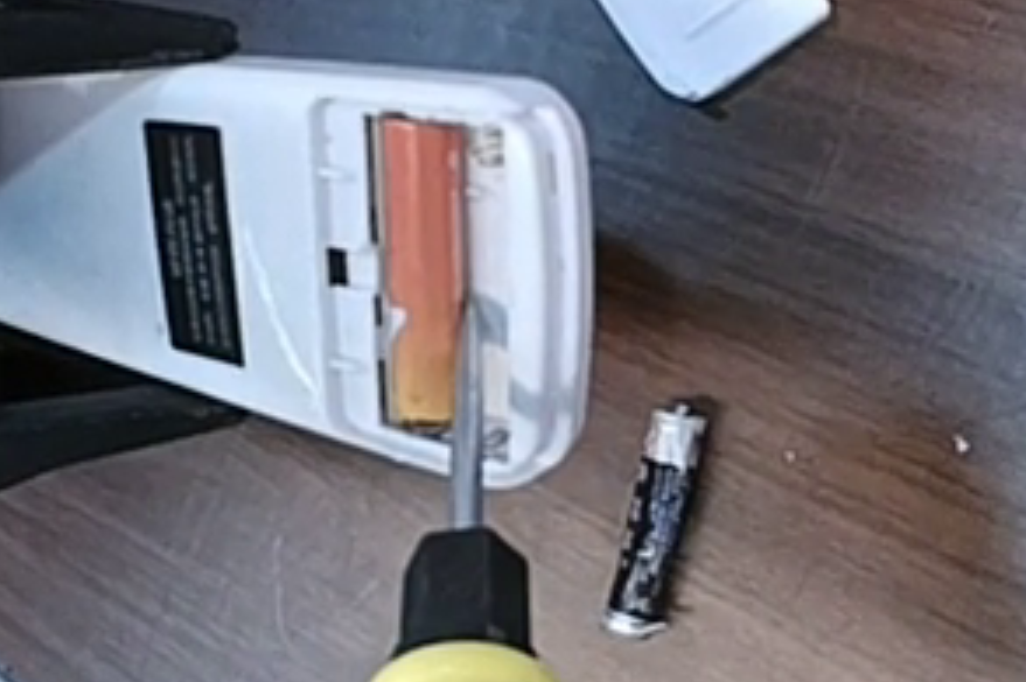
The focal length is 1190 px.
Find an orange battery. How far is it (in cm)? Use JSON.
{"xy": [414, 152], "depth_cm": 15.1}
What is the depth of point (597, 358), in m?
0.223
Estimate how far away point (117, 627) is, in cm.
27.2
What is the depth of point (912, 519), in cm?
19.0
